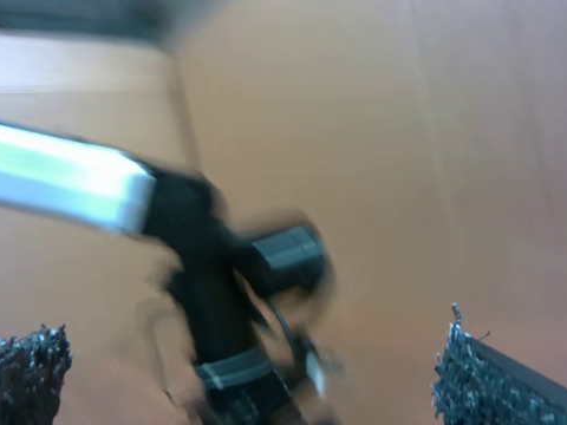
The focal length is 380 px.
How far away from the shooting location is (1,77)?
0.91 metres

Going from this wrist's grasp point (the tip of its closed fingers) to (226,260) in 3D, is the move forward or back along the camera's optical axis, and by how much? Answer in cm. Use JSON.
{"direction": "forward", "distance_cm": 20.3}

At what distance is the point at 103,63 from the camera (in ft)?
3.49

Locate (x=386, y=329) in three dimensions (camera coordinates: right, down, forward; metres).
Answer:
(0.177, 0.203, 0.676)

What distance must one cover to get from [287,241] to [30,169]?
196 millimetres

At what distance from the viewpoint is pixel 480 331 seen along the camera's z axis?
597mm

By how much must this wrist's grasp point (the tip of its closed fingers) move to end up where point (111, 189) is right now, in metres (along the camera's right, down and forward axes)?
(-0.117, -0.051, 0.172)

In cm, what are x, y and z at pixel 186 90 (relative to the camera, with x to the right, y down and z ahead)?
(-26.8, -33.5, 103.2)

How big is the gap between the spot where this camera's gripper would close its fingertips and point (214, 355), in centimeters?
21.0

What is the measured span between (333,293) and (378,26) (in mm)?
534

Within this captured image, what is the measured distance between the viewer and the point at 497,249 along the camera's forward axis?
0.61 meters

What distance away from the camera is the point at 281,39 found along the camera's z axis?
777 millimetres

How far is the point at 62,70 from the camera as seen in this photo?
99.7 centimetres

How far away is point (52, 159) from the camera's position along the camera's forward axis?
259 millimetres

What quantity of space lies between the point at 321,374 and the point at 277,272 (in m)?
0.11

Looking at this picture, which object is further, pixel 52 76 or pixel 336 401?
pixel 52 76

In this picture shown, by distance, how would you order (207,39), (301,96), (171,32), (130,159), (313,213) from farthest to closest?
(171,32), (207,39), (313,213), (301,96), (130,159)

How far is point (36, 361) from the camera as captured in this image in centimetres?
7.8

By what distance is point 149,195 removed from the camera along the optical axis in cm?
27.2

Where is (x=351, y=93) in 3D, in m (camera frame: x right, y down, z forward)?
(0.122, -0.215, 0.703)

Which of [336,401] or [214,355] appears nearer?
[214,355]

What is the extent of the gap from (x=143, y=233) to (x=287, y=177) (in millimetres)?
606

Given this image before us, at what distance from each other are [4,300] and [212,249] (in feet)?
2.61

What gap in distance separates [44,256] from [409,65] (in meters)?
0.89

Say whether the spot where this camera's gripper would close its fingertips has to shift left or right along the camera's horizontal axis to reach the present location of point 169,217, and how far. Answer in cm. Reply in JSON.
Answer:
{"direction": "left", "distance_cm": 7.7}

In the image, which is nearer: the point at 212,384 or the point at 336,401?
the point at 212,384

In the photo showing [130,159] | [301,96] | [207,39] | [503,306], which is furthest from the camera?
[207,39]
